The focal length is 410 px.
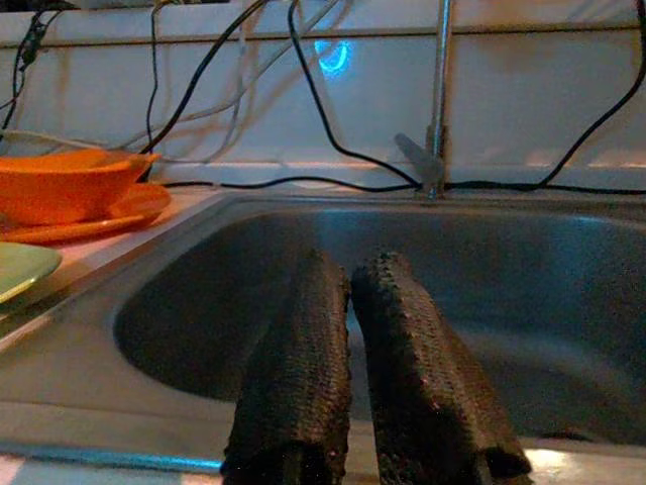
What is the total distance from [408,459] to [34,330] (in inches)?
8.24

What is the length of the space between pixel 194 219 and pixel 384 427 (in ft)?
1.322

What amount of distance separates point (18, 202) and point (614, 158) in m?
0.645

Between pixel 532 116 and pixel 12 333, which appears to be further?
pixel 532 116

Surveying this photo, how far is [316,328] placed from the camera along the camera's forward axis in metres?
0.069

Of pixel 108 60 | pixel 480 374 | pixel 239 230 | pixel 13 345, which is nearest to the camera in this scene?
pixel 480 374

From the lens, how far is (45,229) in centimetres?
35.8

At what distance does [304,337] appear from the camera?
0.218ft

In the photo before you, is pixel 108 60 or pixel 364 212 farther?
pixel 108 60

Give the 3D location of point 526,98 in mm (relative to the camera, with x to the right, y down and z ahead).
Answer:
(251, -168, 483)

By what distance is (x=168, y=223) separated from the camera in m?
0.418

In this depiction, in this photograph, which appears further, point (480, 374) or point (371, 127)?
point (371, 127)

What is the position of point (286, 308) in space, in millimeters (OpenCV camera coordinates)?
(-6, 14, 76)

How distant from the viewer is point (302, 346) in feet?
0.214

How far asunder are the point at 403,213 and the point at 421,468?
401 millimetres

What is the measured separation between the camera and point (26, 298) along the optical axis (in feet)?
0.784

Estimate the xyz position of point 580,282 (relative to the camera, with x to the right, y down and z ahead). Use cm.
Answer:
(27.1, 4.7, 41.2)

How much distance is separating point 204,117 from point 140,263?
301mm

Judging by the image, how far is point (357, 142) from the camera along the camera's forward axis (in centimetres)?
52.8

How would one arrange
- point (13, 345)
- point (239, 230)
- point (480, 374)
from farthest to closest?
point (239, 230) > point (13, 345) > point (480, 374)

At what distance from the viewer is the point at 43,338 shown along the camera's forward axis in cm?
19.4

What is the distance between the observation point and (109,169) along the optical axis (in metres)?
0.374

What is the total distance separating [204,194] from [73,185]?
19.4 centimetres
